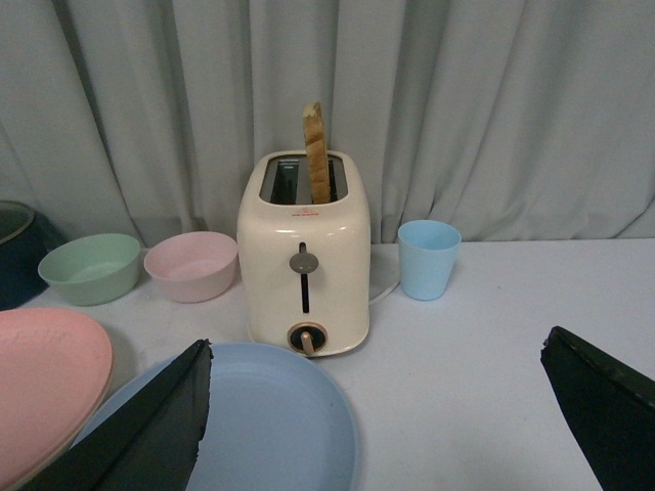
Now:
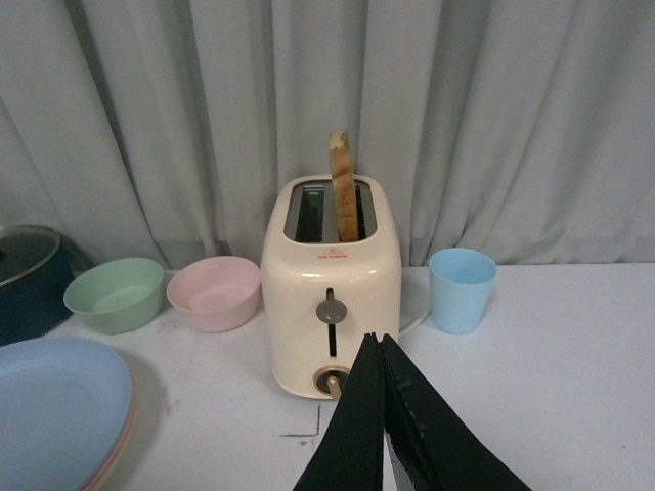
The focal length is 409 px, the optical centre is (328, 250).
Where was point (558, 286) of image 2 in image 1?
[519, 260]
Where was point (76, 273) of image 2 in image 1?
[49, 249]
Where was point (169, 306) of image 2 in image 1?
[145, 279]
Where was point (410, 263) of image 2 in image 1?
[382, 240]
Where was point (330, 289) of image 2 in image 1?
[302, 243]
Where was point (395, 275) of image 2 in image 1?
[364, 232]
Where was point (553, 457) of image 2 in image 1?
[511, 403]
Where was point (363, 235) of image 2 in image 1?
[335, 199]
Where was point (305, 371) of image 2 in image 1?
[279, 328]
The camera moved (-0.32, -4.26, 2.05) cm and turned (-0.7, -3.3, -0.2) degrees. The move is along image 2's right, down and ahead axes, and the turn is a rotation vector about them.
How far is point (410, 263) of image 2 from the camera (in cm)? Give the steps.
Match in image 1: (382, 240)
Lens distortion: small
Without the rotation = (382, 240) rotated by (0.7, 3.3, 0.2) degrees = (406, 235)
Shift in y = 235 − 263 = -28 px
Pixels from centre = 235 − 250 = -15 px
Depth = (focal length × move down − pixels from centre × move ahead) / shift = (409 × (-4.26) − (-15) × 2.05) / (-28) = (-1742.34 − (-30.75)) / (-28) = -1711.59 / (-28) = 61.1 cm
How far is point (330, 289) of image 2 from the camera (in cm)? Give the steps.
Match in image 1: (302, 243)
Lens distortion: small
Without the rotation = (302, 243) rotated by (0.7, 3.3, 0.2) degrees = (326, 238)
Shift in y = 238 − 289 = -51 px
Pixels from centre = 238 − 250 = -12 px
Depth = (focal length × move down − pixels from centre × move ahead) / shift = (409 × (-4.26) − (-12) × 2.05) / (-51) = (-1742.34 − (-24.6)) / (-51) = -1717.74 / (-51) = 33.7 cm
